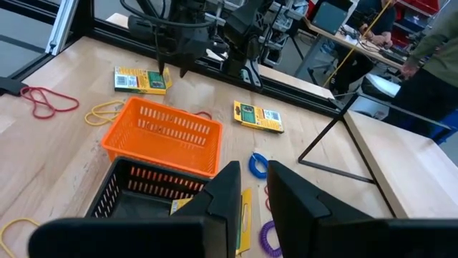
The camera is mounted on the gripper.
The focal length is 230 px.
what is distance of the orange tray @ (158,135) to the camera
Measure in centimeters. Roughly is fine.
Around 40 centimeters

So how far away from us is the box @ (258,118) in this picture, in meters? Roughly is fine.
Around 0.53 meters

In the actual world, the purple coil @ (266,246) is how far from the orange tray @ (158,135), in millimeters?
Around 245 millimeters

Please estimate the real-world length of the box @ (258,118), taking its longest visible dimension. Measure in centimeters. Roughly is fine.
Around 12 centimeters

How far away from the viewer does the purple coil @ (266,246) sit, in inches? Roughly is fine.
Around 13 inches

